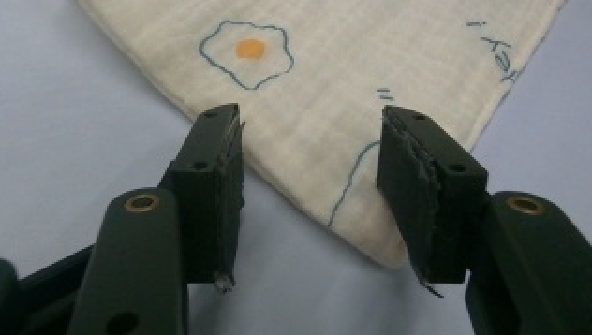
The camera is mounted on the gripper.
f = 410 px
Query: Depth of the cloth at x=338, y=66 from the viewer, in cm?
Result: 13.5 centimeters
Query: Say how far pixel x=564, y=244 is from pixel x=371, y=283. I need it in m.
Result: 0.052 meters
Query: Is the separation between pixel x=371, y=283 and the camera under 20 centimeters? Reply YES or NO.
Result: YES
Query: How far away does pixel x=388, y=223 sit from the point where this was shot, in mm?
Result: 102 millimeters
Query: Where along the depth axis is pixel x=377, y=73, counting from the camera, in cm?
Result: 13.6 centimeters
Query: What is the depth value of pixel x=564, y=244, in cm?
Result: 6.3 centimeters
